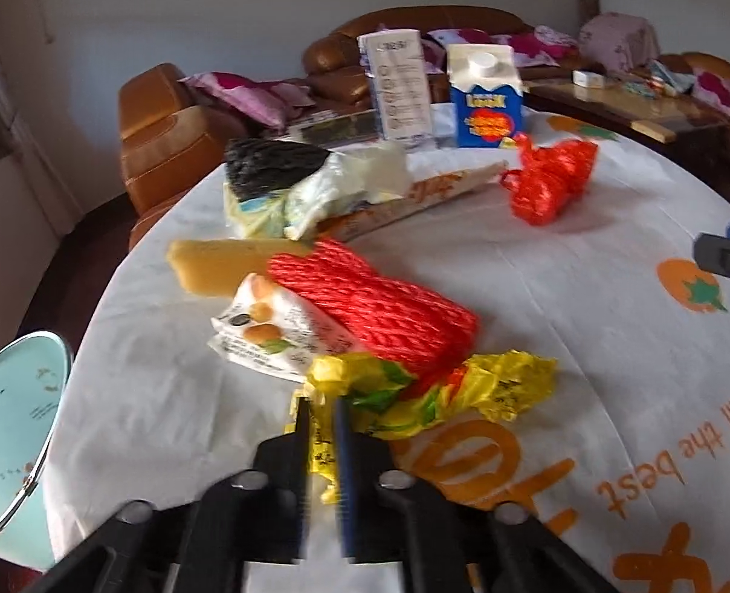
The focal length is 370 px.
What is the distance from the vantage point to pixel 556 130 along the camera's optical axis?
0.37 meters

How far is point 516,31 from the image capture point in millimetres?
2347

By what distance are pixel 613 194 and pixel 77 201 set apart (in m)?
2.87

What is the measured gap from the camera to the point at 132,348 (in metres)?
0.19

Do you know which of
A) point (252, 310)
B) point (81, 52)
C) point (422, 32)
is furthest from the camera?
point (422, 32)

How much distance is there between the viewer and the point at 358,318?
171 mm

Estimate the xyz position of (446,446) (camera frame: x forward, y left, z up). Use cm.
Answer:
(13.2, -3.2, -5.6)

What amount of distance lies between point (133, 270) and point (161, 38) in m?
2.54

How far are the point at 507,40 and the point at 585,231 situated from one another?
9.456ft

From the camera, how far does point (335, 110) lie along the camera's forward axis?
1.54 m

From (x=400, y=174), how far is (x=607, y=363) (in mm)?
149

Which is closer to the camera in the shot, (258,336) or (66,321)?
(258,336)

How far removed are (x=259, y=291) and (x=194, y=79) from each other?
1.46m

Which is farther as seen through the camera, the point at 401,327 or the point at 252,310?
the point at 252,310

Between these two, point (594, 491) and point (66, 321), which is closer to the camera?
point (594, 491)

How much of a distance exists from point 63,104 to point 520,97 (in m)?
2.72

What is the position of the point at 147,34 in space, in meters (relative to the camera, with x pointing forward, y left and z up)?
(1.695, 1.357, 1.784)

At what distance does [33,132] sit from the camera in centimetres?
156.8

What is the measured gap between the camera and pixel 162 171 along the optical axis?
1.01 m

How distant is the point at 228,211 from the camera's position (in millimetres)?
260

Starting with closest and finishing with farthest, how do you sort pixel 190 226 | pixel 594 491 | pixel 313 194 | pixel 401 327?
pixel 594 491
pixel 401 327
pixel 313 194
pixel 190 226

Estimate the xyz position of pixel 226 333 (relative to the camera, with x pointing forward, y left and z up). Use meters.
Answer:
(0.183, 0.071, -0.019)

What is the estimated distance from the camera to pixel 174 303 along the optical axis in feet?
0.73
